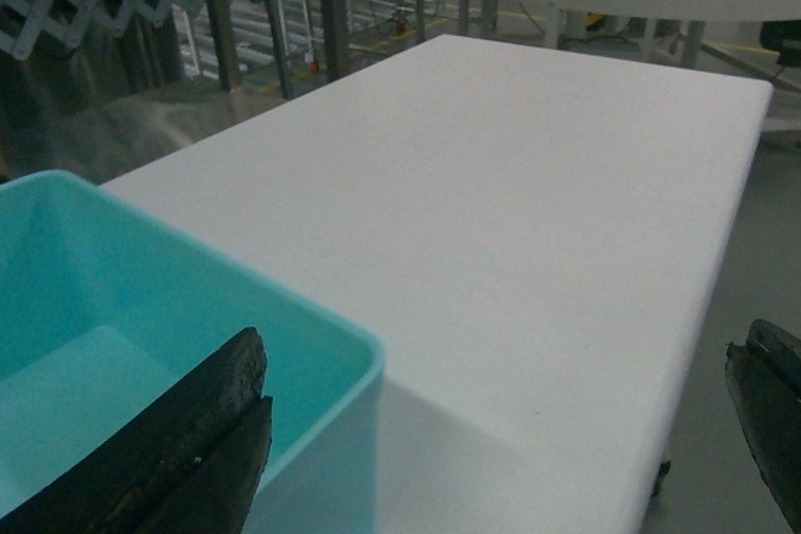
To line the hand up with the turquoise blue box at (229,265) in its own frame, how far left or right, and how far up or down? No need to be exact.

Left: 98 mm and down: 67 mm.

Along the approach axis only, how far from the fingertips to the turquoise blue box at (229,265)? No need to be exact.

110 mm.

